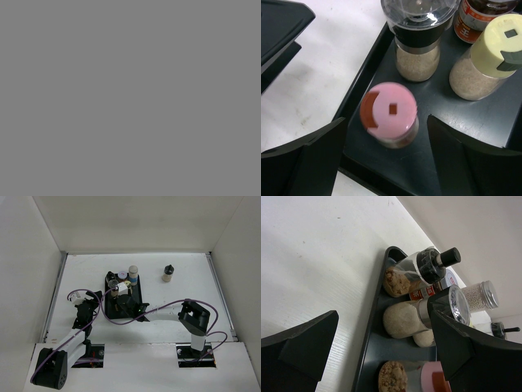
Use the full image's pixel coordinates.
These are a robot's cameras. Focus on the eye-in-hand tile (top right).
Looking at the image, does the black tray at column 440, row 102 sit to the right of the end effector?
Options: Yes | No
Yes
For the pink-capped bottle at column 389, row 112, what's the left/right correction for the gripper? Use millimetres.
3mm right.
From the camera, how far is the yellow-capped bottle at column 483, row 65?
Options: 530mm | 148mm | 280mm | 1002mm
148mm
